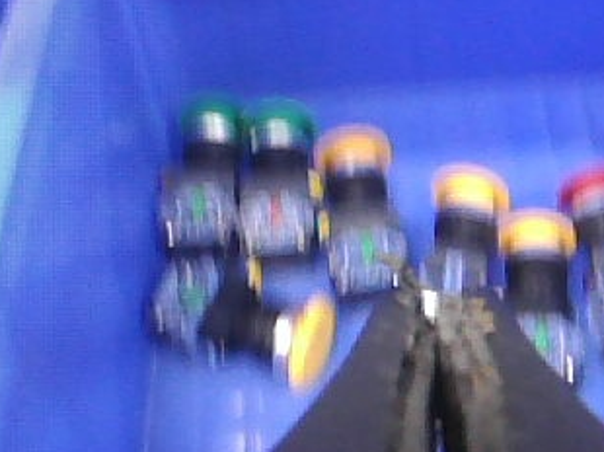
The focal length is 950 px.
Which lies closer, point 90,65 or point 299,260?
point 90,65

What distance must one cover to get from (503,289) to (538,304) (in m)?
0.024

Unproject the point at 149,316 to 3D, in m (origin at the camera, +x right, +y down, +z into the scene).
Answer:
(-0.066, 0.039, 0.437)

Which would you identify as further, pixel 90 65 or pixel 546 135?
pixel 546 135

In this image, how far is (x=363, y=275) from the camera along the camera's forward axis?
432 mm

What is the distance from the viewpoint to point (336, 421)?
85 millimetres

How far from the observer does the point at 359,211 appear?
1.469ft

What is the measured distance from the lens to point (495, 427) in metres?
0.082

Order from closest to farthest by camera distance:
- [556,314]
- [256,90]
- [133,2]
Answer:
1. [556,314]
2. [133,2]
3. [256,90]

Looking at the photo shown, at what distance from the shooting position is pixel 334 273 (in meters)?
0.436

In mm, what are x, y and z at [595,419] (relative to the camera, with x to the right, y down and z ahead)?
(25, 17, 82)

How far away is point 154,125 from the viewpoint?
470 mm

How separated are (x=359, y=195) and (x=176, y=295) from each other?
93 millimetres

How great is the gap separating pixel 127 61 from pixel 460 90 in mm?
177

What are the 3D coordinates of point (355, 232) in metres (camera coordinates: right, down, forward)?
(0.025, 0.003, 0.442)

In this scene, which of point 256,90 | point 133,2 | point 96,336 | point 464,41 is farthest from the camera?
point 256,90

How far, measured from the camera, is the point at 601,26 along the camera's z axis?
46.6cm

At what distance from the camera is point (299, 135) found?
1.552ft

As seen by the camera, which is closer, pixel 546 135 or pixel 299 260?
pixel 299 260

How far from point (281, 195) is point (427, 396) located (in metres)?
0.355

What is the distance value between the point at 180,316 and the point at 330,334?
6.5 cm

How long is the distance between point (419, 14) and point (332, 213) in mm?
108

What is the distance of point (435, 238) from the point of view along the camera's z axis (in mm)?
435
